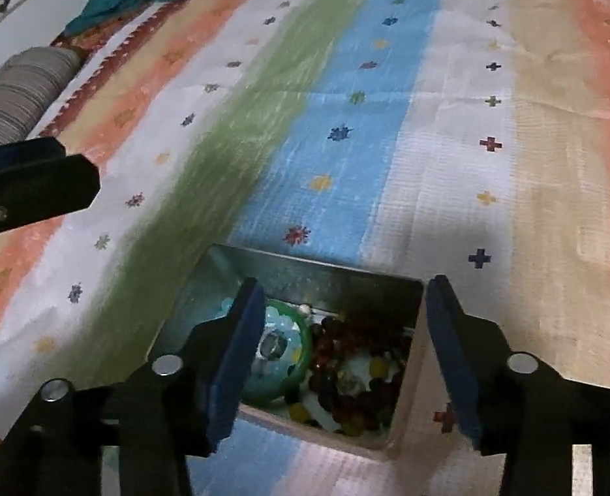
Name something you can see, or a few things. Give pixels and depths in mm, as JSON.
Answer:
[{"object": "small metal tin", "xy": [353, 275], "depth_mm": 223}]

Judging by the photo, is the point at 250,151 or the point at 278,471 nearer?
the point at 278,471

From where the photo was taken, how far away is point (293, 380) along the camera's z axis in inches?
9.98

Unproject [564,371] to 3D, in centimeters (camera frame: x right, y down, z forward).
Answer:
(15.7, 8.4, 20.4)

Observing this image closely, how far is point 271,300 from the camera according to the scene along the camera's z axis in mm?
282

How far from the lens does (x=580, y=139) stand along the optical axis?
28.8 cm

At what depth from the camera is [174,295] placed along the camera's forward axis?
310mm

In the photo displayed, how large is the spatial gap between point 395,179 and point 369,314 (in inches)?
4.99

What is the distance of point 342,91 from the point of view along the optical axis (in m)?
0.407

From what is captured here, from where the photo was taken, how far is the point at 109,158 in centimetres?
44.5

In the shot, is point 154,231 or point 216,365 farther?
point 154,231

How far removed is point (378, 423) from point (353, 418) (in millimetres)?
16

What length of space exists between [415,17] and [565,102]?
0.248 m

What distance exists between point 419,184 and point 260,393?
0.202 metres

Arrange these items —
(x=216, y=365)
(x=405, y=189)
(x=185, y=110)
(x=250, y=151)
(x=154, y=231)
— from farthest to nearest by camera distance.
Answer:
(x=185, y=110) → (x=250, y=151) → (x=154, y=231) → (x=405, y=189) → (x=216, y=365)

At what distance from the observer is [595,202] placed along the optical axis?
256 mm

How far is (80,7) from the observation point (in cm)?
86.6

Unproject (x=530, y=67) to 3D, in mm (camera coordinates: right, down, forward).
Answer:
(243, -192, 354)
